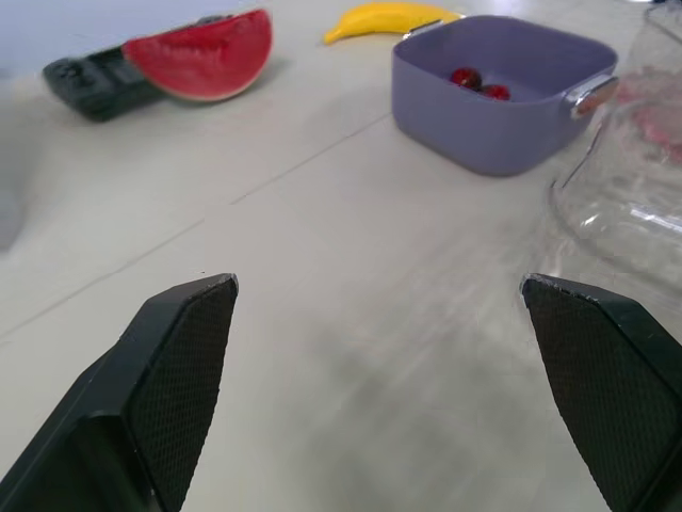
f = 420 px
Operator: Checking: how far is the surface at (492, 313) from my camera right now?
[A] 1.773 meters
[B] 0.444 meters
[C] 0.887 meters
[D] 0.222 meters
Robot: D
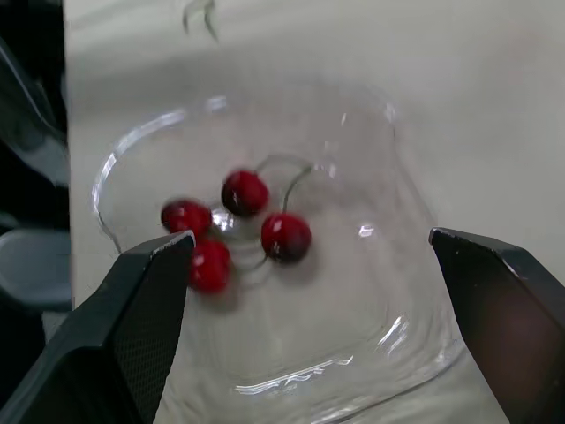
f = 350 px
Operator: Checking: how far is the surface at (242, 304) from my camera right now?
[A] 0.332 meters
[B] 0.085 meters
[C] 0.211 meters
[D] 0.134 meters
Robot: C
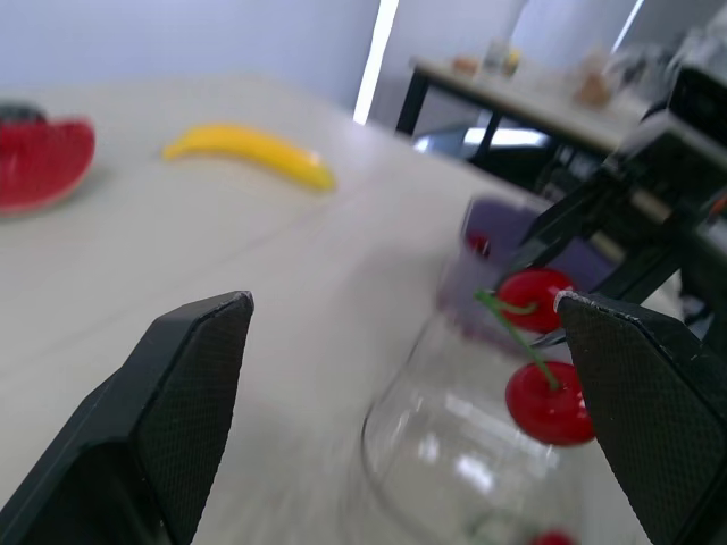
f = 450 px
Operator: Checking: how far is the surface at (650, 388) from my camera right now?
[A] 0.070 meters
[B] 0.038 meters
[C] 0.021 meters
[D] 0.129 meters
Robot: A
